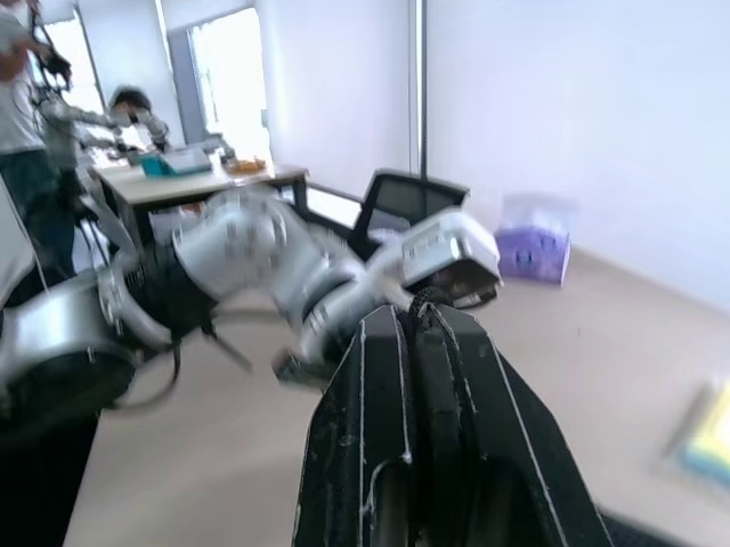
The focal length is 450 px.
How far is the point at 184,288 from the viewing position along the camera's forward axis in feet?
0.951

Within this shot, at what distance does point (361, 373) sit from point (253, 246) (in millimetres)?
234

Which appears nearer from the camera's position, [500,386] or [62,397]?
[500,386]

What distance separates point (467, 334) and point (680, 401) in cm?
46.7

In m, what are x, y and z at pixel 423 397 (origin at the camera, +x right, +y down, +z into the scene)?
(0.009, 0.018, 0.066)

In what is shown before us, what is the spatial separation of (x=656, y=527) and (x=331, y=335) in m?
0.268

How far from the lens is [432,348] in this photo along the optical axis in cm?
7.4

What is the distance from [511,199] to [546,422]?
71.7 cm

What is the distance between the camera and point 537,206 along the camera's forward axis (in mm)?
706

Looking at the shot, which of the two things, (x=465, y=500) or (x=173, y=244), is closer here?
(x=465, y=500)

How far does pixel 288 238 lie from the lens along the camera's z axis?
0.297 m

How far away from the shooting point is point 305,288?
29.2 cm

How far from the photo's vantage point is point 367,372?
68mm

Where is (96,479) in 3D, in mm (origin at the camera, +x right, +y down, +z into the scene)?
(-224, 174, 378)

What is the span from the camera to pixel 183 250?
0.952ft

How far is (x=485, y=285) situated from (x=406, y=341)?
163mm

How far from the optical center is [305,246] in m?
0.297

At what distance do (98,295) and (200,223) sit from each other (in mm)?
79

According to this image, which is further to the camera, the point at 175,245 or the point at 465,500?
the point at 175,245

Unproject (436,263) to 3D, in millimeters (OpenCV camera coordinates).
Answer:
(37, -5, 221)

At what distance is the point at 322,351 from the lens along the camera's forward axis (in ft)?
0.910
